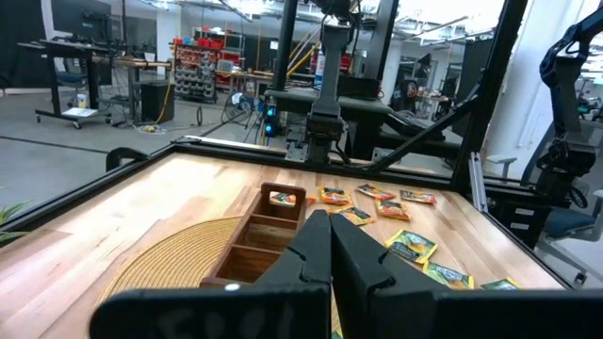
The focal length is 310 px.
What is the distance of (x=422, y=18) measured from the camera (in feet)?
14.52

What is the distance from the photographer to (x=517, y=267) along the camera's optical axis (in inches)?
22.72

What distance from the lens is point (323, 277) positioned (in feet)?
0.21

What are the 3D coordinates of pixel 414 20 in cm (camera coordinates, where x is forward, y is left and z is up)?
(447.4, -162.3, 224.8)

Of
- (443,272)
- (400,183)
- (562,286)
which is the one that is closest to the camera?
(443,272)

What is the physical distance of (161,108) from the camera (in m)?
4.06

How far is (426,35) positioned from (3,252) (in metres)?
5.20

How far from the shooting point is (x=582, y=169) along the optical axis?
83.7 cm

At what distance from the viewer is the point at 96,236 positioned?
0.46m

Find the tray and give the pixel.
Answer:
[256, 240]

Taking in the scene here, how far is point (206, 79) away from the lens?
15.763 ft

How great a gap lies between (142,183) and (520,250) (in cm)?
82.9

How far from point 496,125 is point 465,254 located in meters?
3.72

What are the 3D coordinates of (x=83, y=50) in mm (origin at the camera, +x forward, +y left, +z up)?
(3513, 2572, 1421)

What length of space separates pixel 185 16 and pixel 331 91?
16.713 feet

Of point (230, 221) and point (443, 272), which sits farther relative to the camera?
point (230, 221)

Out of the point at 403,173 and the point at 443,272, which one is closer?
the point at 443,272

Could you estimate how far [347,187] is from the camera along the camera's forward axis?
84.8 centimetres
